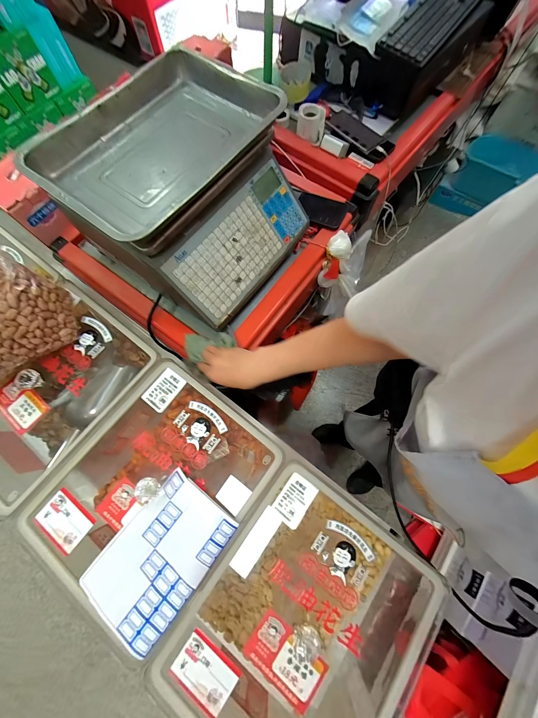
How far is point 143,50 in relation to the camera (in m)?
1.635

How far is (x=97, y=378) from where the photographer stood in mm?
524

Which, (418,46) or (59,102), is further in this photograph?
(59,102)

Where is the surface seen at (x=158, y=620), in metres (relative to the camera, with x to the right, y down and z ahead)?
(-0.129, 0.304, 0.289)

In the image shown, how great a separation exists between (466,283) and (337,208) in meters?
0.518

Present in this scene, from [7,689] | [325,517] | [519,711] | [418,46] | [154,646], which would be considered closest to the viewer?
[154,646]

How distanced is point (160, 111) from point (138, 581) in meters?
0.750

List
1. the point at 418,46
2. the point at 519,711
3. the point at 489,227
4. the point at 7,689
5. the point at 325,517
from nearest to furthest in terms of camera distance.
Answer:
the point at 489,227 → the point at 325,517 → the point at 418,46 → the point at 519,711 → the point at 7,689

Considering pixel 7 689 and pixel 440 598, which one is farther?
pixel 7 689

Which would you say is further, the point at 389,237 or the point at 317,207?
the point at 389,237

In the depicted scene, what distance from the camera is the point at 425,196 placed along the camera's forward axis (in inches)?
46.01

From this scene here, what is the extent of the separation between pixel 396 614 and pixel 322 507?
3.074 ft

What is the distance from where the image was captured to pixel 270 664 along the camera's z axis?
28.7cm

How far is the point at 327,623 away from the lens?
0.969ft

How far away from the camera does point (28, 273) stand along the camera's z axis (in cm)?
36.2

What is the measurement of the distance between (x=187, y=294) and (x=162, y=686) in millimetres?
504

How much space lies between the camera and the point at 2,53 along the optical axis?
123.1 cm

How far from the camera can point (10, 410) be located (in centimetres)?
37.6

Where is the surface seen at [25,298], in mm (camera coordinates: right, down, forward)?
(-339, -84, 345)

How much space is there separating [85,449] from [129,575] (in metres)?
0.177

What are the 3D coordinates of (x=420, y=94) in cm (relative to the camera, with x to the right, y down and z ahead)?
(39.5, -68.7, 64.6)

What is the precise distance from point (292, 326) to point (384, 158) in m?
0.461

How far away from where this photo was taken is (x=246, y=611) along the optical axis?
396mm
